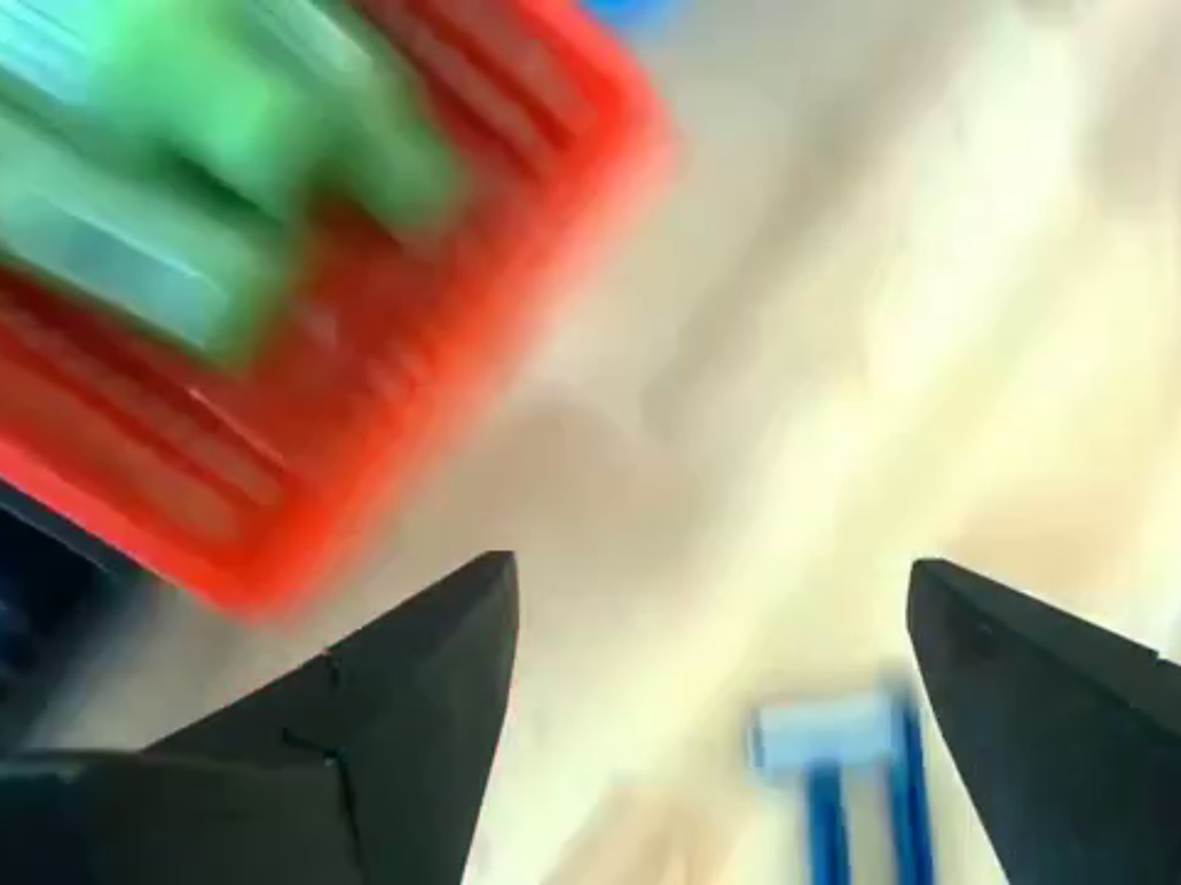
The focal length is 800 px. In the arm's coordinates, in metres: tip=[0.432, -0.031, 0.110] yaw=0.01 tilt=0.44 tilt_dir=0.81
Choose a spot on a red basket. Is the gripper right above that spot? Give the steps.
Red basket: pixel (225, 470)
Going straight down, the gripper lands at: (547, 503)
Offset right in the image ≈ -0.075 m
Offset up in the image ≈ 0.014 m
Image right, in the arm's axes = (cos(yaw), sin(yaw)) = (cos(0.01), sin(0.01)) = (1.000, 0.010)
Image up, in the arm's axes = (-sin(yaw), cos(yaw)) = (-0.010, 1.000)
Move = offset right * image right + offset up * image up = -0.075 * (1.000, 0.010) + 0.014 * (-0.010, 1.000) = (-0.075, 0.013) m
Goal = tip + move = (0.432, -0.031) + (-0.075, 0.013) = (0.357, -0.018) m
Length of the move = sqrt((-0.075)^2 + 0.013^2) = 0.076 m
Lined up (within 0.02 m)? 0.076 >= 0.02, so no
